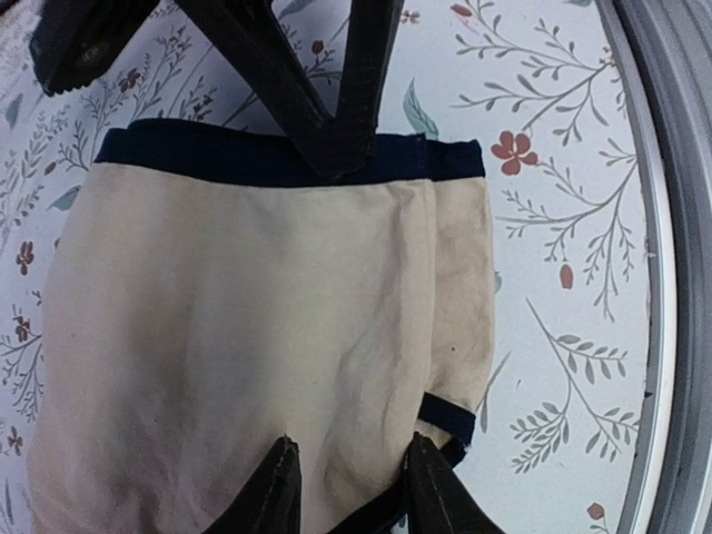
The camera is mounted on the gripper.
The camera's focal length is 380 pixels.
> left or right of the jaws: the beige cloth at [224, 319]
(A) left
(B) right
A
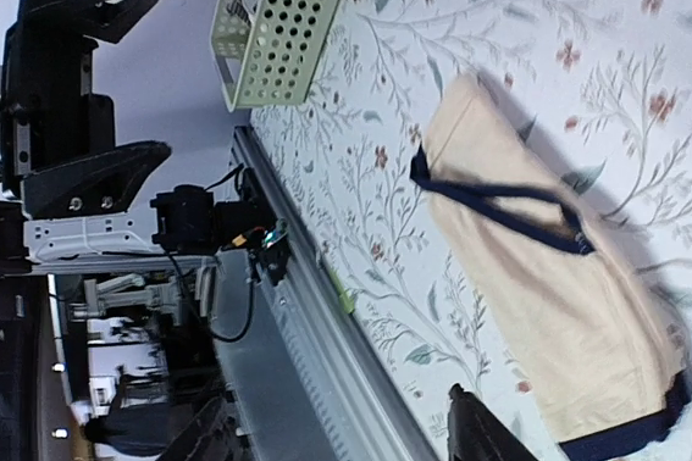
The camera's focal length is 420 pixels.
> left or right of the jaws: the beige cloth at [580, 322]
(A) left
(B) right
B
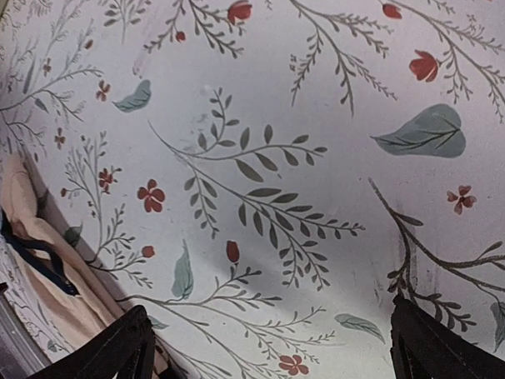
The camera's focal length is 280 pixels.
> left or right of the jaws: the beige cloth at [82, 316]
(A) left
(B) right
A
